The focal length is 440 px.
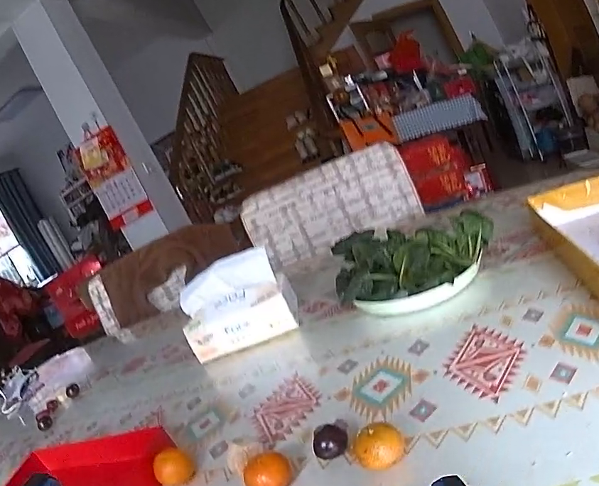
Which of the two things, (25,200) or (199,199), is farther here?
(25,200)

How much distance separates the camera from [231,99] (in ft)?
15.773

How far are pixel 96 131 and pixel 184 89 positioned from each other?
183.1 centimetres

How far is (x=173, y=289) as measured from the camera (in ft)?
3.588

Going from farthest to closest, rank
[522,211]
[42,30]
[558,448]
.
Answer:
[42,30]
[522,211]
[558,448]

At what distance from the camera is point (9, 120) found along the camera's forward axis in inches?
201.78

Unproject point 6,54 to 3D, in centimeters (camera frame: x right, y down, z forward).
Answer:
(-229.4, -175.9, 281.5)

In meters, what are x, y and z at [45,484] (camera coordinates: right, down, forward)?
(-0.058, 0.052, 0.075)

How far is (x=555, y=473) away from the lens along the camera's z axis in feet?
0.646

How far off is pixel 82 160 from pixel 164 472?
9.381 ft

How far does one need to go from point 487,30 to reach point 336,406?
5090 millimetres

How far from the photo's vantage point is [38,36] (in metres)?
2.455

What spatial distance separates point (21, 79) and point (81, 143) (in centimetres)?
288.1

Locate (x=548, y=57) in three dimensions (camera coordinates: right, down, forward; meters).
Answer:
(2.194, -1.777, 3.173)

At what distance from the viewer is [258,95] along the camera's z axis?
4633 millimetres

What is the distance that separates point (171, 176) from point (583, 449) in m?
3.507

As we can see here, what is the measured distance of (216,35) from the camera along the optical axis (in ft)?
17.259

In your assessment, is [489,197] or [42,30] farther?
[42,30]

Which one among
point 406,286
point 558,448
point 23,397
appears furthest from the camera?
point 23,397

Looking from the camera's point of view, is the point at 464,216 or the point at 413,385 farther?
the point at 464,216

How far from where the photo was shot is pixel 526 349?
0.316 m

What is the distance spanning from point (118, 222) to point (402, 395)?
283.2 centimetres

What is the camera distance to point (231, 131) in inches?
177.69
